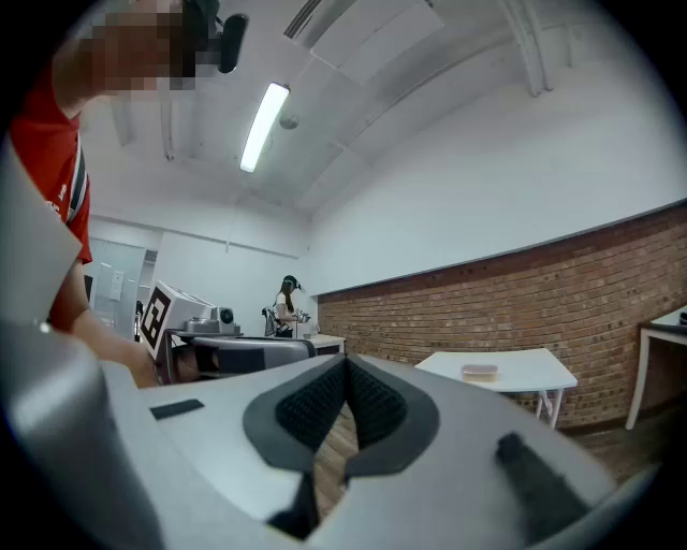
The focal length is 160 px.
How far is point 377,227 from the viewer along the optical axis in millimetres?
1897

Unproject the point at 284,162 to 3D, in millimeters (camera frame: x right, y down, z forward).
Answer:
(-959, -1790, 2191)

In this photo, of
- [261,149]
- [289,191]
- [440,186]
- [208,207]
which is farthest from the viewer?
[289,191]

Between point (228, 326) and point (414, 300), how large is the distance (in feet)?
5.376

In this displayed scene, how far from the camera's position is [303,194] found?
2.788m

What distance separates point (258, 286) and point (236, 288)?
1.139 ft

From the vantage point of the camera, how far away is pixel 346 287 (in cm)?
217.9

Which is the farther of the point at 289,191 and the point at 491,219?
the point at 289,191

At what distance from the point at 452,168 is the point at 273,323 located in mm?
2581

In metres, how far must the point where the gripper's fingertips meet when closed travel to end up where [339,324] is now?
2.400

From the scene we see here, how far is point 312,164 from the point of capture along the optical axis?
227.5cm

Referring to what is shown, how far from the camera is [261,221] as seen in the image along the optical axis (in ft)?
8.892

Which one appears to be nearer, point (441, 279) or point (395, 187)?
point (441, 279)

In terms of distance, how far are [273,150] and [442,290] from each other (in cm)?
286.1

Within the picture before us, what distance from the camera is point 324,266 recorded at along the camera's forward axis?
2.680 m

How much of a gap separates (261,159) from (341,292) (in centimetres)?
248.0

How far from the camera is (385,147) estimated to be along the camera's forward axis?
1880 millimetres

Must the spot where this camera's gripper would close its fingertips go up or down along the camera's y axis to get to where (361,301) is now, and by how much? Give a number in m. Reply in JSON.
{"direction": "down", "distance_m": 0.292}

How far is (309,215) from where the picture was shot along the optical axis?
340.0 centimetres

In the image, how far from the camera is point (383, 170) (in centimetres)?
193.1

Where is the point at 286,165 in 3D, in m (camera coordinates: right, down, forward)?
(-0.960, -1.771, 2.253)

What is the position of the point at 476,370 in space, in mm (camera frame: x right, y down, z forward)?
(611, 443, 575)

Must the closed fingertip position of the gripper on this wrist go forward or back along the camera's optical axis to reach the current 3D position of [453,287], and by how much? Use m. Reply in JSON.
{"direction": "forward", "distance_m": 1.172}

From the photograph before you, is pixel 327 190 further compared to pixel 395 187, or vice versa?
pixel 327 190

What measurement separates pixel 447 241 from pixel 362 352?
161.8 cm

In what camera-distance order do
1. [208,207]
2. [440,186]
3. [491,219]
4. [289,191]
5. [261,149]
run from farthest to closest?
1. [289,191]
2. [208,207]
3. [261,149]
4. [440,186]
5. [491,219]

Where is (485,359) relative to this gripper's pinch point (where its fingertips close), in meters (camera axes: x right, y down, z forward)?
(0.903, 0.483, 0.671)
